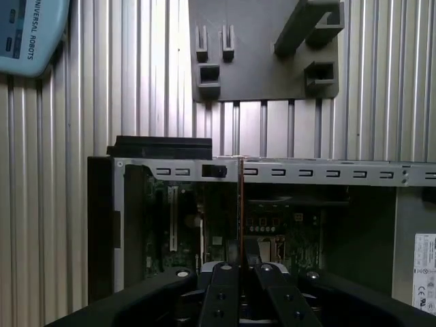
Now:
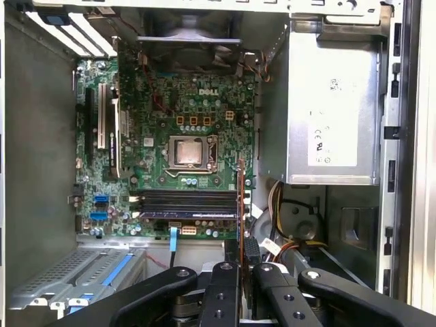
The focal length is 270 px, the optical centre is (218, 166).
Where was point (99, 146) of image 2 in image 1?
[172, 248]
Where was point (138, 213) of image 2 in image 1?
hidden
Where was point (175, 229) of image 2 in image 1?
out of view
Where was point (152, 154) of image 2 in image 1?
[220, 252]
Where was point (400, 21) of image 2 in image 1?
out of view
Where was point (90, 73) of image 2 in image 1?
hidden
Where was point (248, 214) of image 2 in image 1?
hidden
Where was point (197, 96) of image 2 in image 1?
hidden
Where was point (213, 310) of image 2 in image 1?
on the gripper
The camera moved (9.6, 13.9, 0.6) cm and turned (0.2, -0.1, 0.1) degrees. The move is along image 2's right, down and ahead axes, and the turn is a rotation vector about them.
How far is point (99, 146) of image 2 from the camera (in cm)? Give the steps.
Same point in image 1: (172, 248)
Lens distortion: small
Without the rotation = (172, 248) rotated by (-0.2, 0.1, -0.1) degrees = (173, 249)
Disparity in y = 249 − 146 = 103 px
Pixels from centre = 249 − 166 = 83 px
Depth = (focal length × move down − pixels from centre × move ahead) / disparity = (270 × 13.9 − 83 × 0.6) / 103 = (3753 − 49.8) / 103 = 3703.2 / 103 = 36.0 cm
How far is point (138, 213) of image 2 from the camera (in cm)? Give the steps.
Same point in image 1: hidden, so can't triangulate
Estimated depth ≈ 35.4 cm
